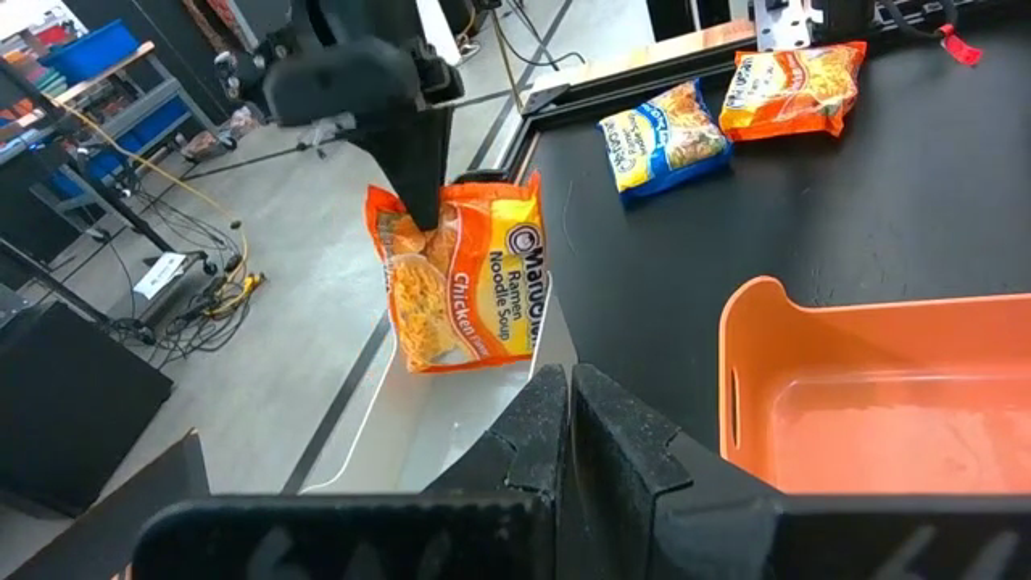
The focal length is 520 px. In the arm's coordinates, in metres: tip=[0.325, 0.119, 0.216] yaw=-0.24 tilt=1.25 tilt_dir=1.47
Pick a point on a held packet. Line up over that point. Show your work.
Held packet: pixel (459, 274)
Spot straight below the gripper: below the picture
Error right in the picture ≈ -0.089 m
Error up in the picture ≈ 0.185 m
Picture right, in the arm's axes = (cos(yaw), sin(yaw)) = (cos(-0.24), sin(-0.24)) = (0.971, -0.238)
Picture up, in the arm's axes = (-sin(yaw), cos(yaw)) = (0.238, 0.971)
Move = error right × picture right + error up × picture up = -0.089 × (0.971, -0.238) + 0.185 × (0.238, 0.971) = (-0.042, 0.201) m
Target = tip + move = (0.325, 0.119) + (-0.042, 0.201) = (0.283, 0.320) m
Length of the move = √((-0.042)² + 0.201²) = 0.205 m
Already lined up (within 0.02 m)? 0.205 ≥ 0.02, so no
